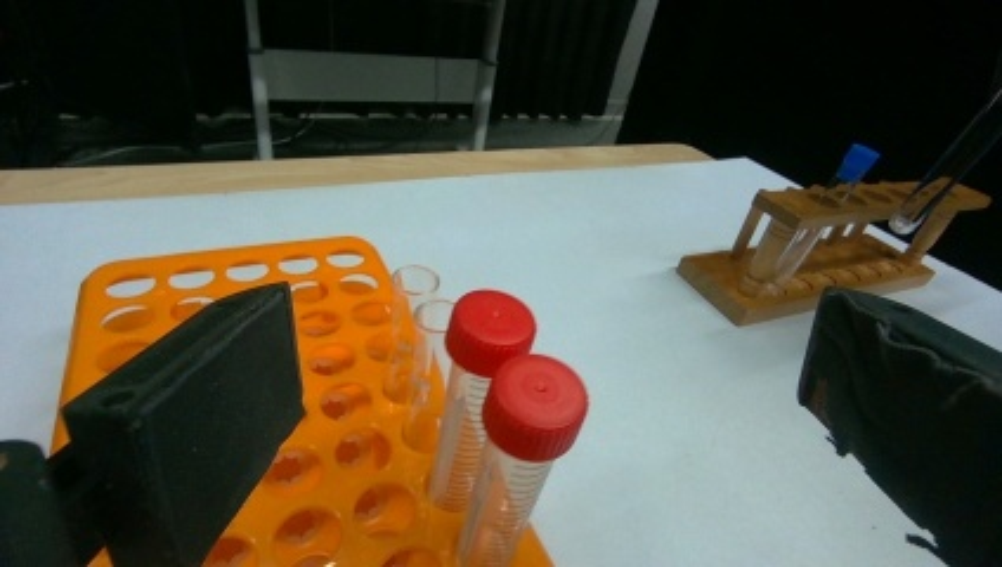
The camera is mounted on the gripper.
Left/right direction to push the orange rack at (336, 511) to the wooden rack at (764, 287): right.
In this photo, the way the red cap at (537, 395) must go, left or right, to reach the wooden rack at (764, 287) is right.
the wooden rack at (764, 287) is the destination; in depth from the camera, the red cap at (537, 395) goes farther
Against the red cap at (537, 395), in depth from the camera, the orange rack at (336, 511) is farther.
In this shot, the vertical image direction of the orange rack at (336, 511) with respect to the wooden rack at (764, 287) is down.
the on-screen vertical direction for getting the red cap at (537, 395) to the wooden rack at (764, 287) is up
